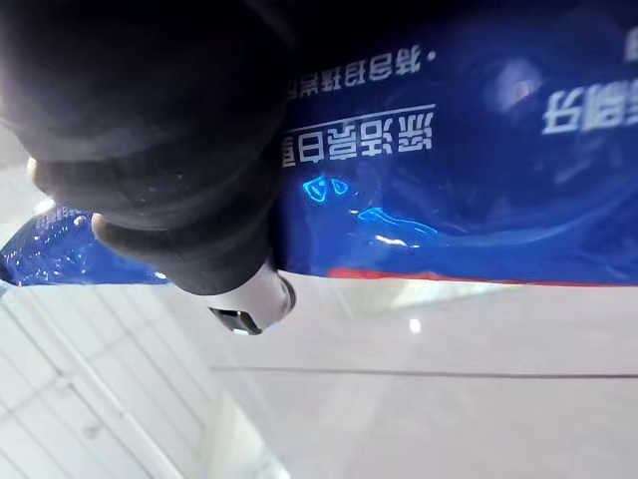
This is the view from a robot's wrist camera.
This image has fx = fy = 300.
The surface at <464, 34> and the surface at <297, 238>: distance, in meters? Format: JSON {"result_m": 0.058}
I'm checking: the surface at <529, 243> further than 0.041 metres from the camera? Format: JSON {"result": true}
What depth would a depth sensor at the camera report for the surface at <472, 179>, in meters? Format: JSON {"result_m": 0.067}
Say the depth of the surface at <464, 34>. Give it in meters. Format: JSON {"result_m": 0.062}
